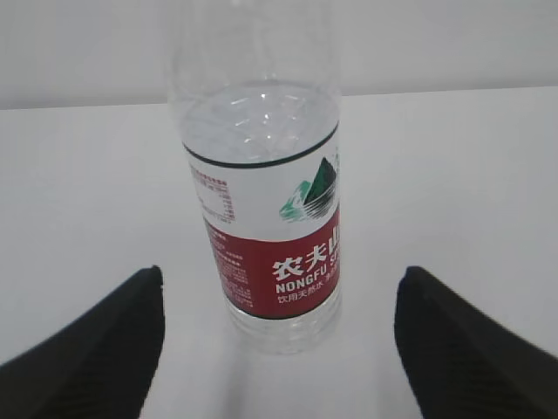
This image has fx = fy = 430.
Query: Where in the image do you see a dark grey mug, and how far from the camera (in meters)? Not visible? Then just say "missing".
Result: missing
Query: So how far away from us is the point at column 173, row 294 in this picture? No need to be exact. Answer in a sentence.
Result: The point at column 173, row 294 appears at a camera distance of 0.26 m.
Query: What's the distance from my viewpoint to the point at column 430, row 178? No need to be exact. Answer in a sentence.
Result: Relative to the camera, the point at column 430, row 178 sits at a depth of 0.32 m.
